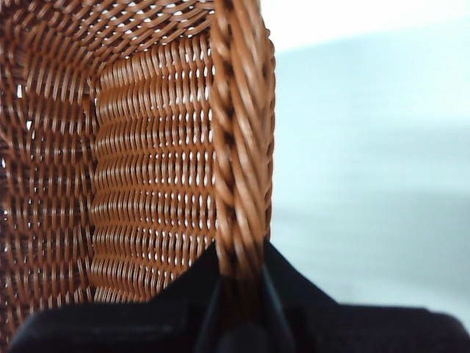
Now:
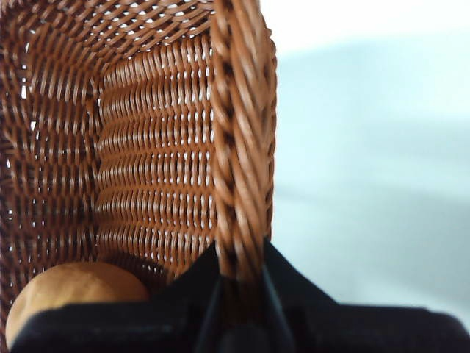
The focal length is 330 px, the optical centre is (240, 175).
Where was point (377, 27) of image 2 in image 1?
[303, 65]
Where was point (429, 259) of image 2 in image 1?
[361, 272]
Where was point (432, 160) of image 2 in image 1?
[357, 181]
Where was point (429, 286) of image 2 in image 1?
[363, 297]
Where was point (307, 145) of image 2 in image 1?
hidden
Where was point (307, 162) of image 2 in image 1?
hidden
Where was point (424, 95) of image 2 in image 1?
[345, 122]
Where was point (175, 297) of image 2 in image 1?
on the gripper
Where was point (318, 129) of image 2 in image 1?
hidden
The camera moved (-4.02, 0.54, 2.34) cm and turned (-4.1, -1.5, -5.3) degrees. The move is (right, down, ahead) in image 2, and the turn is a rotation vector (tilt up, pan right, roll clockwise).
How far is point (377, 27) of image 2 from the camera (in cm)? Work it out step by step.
Same point in image 1: (303, 65)
Lens distortion: small
With the camera's turn undone = (303, 65) rotated by (4.1, 1.5, 5.3) degrees = (325, 44)
Shift in x = 325 − 377 = -52 px
Pixels from centre = 325 − 240 = 85 px
Depth = (focal length × move right − pixels from centre × move ahead) / shift = (330 × (-4.02) − 85 × 2.34) / (-52) = (-1326.6 − 198.9) / (-52) = -1525.5 / (-52) = 29.3 cm
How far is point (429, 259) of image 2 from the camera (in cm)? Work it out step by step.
Same point in image 1: (361, 272)
Lens distortion: small
With the camera's turn undone = (361, 272) rotated by (4.1, 1.5, 5.3) degrees = (360, 259)
Shift in x = 360 − 429 = -69 px
Pixels from centre = 360 − 240 = 120 px
Depth = (focal length × move right − pixels from centre × move ahead) / shift = (330 × (-4.02) − 120 × 2.34) / (-69) = (-1326.6 − 280.8) / (-69) = -1607.4 / (-69) = 23.3 cm
